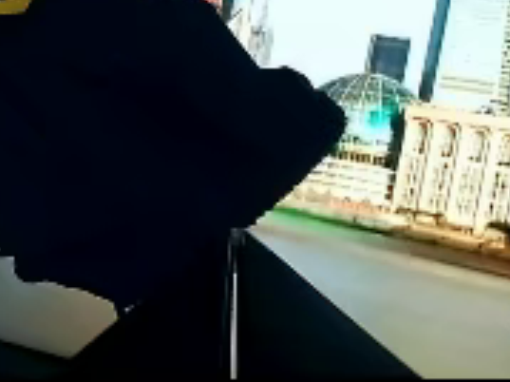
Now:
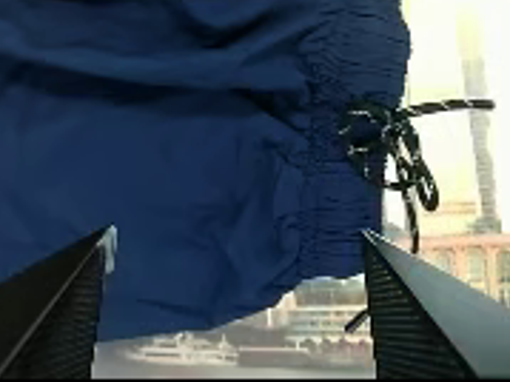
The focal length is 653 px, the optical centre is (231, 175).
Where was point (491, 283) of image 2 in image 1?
[489, 164]
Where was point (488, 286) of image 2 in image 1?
[486, 166]
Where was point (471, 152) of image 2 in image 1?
[502, 33]
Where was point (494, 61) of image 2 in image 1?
out of view
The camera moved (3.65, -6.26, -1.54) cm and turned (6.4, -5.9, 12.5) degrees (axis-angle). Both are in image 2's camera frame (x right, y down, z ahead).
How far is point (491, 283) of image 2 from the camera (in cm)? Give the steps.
Match in image 1: (489, 164)
Lens distortion: small
With the camera's turn undone = (489, 164) rotated by (-6.4, 5.9, -12.5) degrees = (569, 172)
Shift in y = 172 - 283 = -111 px
Pixels from centre = 172 - 175 = -3 px
Depth = (focal length × move down - pixels from centre × move ahead) / shift = (653 × (-6.26) - (-3) × (-1.54)) / (-111) = (-4087.78 - 4.62) / (-111) = -4092.4 / (-111) = 36.9 cm
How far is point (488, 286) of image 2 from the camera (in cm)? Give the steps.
Match in image 1: (486, 166)
Lens distortion: small
With the camera's turn undone = (486, 166) rotated by (-6.4, 5.9, -12.5) degrees = (566, 175)
Shift in y = 175 - 286 = -111 px
Pixels from centre = 175 - 175 = 0 px
Depth = (focal length × move down - pixels from centre × move ahead) / shift = (653 × (-6.26) - 0 × (-1.54)) / (-111) = (-4087.78 - 0) / (-111) = -4087.78 / (-111) = 36.8 cm
